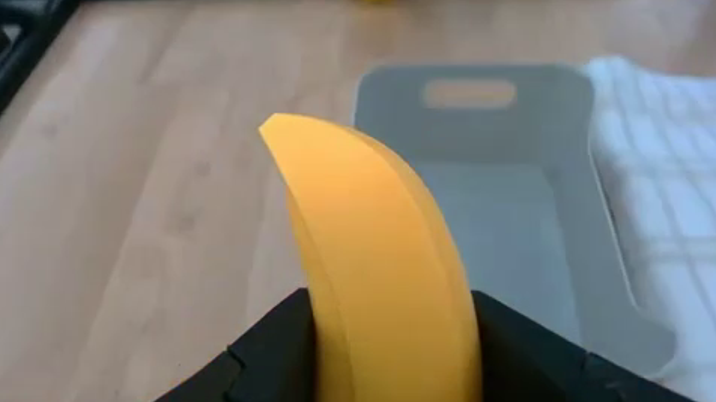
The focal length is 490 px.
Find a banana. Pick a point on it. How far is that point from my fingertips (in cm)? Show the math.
Where the fingertips would meet: at (398, 317), depth: about 11.0 cm
Banana: at (379, 295), depth: about 8.4 cm
Ahead = object depth - fingertip depth = 8.4 - 11.0 = -2.6 cm
Right of the fingertips: about -0.6 cm
Down from the fingertips: about -0.8 cm
Distance = sqrt(ahead^2 + right^2 + down^2) = sqrt((-2.6)^2 + (-0.6)^2 + (-0.8)^2) = 2.8 cm
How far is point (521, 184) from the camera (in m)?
0.339
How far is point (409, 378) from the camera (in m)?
0.082
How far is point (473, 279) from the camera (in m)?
0.299
